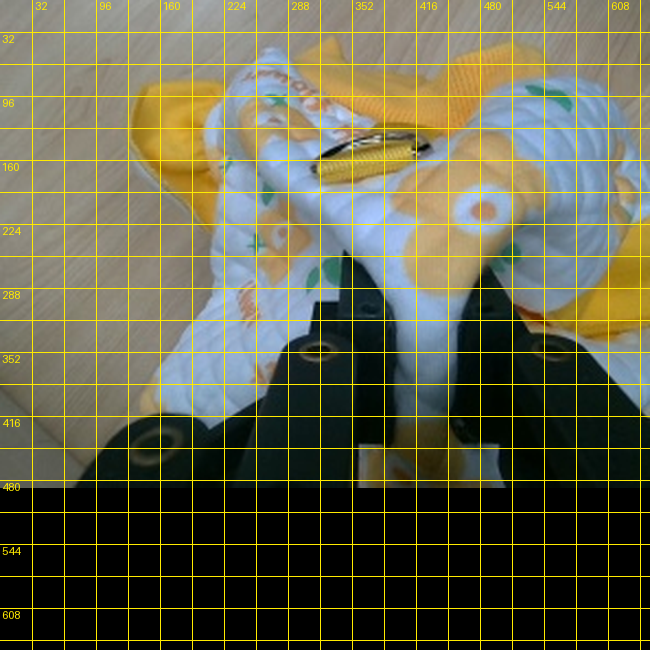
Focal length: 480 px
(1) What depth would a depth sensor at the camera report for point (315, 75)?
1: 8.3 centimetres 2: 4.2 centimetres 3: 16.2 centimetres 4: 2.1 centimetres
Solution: 3
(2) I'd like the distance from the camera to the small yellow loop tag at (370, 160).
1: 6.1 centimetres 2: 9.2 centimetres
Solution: 2
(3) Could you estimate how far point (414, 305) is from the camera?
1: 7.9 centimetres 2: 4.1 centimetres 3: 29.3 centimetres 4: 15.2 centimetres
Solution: 1
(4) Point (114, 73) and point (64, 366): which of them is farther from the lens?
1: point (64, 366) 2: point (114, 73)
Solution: 2
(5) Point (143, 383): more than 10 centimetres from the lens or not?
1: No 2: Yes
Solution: 2
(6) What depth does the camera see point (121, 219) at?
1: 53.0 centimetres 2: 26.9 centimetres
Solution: 2
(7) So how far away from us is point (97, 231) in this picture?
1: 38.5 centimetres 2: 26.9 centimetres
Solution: 2
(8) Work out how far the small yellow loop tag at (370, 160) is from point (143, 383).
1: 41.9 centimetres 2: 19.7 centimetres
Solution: 2
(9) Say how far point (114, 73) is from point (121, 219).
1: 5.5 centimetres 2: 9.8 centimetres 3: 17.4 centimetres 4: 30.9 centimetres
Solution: 2
